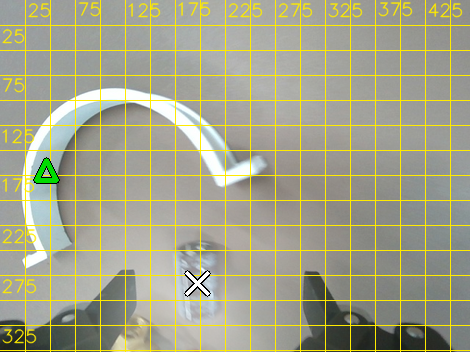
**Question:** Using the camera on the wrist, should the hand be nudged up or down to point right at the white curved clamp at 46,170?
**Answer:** Up

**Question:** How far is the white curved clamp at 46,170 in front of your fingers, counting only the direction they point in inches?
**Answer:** Approximately 2.2 inches

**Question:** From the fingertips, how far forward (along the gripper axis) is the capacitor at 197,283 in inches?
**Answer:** Approximately 0.9 inches

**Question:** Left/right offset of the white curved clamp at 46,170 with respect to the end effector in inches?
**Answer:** 5.3 inches left

